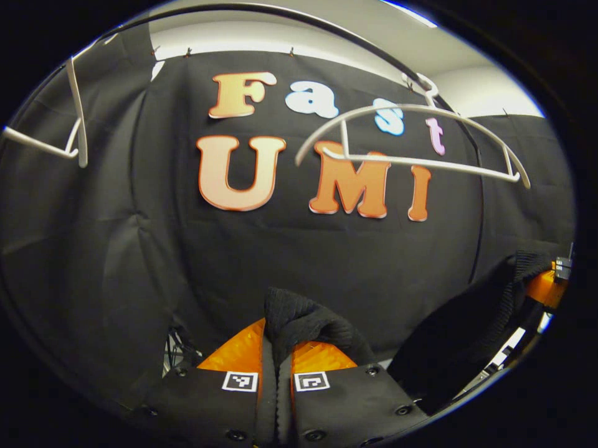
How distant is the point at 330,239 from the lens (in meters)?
0.804

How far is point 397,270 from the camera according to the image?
0.843m

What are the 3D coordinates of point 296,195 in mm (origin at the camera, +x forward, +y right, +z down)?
(754, -7, -126)

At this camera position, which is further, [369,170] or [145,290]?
[369,170]

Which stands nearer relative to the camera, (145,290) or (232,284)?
(145,290)

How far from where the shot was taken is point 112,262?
43.4 centimetres

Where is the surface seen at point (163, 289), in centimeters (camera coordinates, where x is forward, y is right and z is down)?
(64.1, -55.0, 30.9)

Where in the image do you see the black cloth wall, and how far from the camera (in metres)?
[129,249], 0.518 metres

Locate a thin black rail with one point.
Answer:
(317,23)

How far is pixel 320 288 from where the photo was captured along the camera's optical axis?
0.817m

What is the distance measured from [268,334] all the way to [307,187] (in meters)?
0.692

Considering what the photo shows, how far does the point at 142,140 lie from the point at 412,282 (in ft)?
4.665

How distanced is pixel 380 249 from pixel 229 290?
68.4 cm

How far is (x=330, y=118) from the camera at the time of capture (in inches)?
27.54

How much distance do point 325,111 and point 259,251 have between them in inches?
27.87

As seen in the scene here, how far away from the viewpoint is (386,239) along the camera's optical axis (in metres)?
0.824

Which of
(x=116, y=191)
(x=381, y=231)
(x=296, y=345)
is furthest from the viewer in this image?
(x=381, y=231)

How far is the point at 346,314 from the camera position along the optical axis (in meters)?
0.847

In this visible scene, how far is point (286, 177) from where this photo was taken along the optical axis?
73.3cm

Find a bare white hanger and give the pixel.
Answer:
[415,158]
